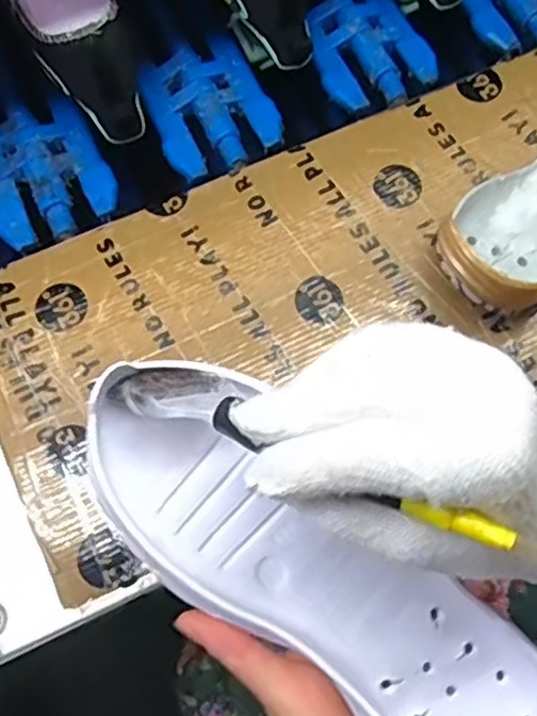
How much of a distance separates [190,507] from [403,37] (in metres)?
0.45

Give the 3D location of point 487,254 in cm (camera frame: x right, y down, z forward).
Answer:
(14.1, -6.7, 44.9)

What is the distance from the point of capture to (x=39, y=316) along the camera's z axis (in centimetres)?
47.4

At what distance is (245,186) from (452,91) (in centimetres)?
17.1

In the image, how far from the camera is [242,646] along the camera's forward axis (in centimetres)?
30.7

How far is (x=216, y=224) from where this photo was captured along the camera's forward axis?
0.49 meters

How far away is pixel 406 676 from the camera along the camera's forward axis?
316 millimetres

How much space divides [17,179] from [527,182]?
37.5 centimetres

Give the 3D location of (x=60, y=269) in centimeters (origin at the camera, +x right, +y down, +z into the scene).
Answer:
(-14.0, -6.0, 48.3)

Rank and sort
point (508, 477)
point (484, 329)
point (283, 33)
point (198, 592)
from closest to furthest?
1. point (508, 477)
2. point (198, 592)
3. point (484, 329)
4. point (283, 33)

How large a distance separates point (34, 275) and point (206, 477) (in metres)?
0.23

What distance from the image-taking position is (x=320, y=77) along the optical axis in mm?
562

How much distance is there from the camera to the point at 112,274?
480 millimetres

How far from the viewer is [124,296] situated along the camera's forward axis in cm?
47.6

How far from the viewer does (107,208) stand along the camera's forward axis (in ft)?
1.78

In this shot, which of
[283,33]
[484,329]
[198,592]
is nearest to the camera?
[198,592]

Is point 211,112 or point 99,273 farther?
point 211,112

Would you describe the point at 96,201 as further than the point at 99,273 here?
Yes

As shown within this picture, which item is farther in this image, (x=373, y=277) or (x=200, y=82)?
(x=200, y=82)

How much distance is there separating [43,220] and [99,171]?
2.23 inches

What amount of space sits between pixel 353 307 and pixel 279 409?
0.728 feet

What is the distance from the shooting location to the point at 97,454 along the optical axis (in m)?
0.30

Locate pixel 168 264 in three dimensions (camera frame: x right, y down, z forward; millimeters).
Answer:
(-67, -63, 481)
